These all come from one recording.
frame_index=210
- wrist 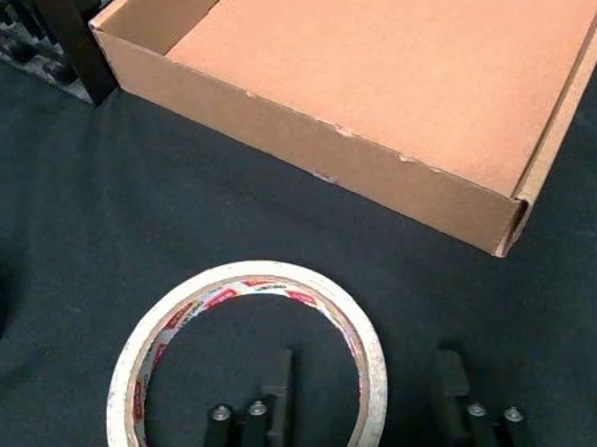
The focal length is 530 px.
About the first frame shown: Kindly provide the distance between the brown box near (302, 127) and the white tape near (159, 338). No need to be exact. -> 9 cm or so.
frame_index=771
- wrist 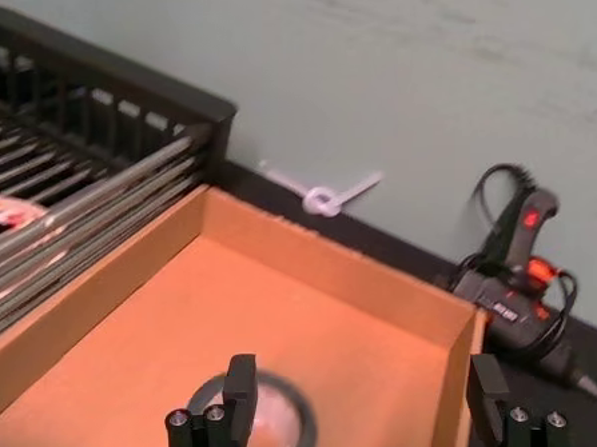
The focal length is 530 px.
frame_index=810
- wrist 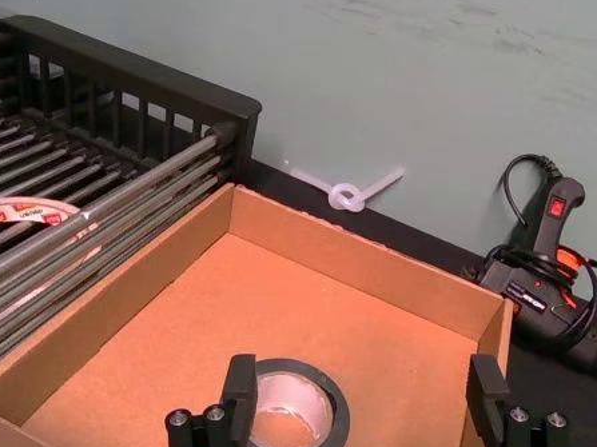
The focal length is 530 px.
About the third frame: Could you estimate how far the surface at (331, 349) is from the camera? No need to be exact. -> 31 cm from the camera.
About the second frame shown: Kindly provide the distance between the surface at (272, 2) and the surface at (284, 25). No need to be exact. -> roughly 2 cm
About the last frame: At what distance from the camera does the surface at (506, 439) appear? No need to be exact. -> 15 cm, roughly.
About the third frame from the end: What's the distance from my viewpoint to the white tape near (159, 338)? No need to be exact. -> Depth: 19 cm.
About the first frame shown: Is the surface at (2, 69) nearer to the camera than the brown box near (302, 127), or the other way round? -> That's the brown box near (302, 127).
